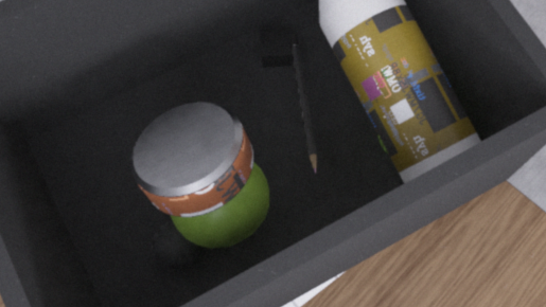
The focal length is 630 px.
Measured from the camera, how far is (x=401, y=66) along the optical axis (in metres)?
0.453

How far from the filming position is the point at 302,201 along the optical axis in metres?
0.562

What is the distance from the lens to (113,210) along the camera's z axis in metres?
0.567

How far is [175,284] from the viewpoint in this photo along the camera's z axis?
543mm

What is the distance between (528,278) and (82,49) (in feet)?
1.383

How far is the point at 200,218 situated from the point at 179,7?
0.181 meters

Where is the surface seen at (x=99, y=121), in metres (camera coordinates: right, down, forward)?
(-0.161, -0.030, 0.596)

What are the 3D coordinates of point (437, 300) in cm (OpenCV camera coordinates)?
(14.1, 12.6, 53.3)

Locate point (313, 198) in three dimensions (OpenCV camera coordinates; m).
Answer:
(0.036, 0.040, 0.563)

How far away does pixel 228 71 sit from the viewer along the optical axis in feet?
1.994

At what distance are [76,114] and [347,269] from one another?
0.287 m

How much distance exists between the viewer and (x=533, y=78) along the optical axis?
42.5 cm

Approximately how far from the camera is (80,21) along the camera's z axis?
1.589 feet

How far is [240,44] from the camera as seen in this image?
24.27 inches

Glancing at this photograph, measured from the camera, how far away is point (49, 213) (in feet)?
1.745
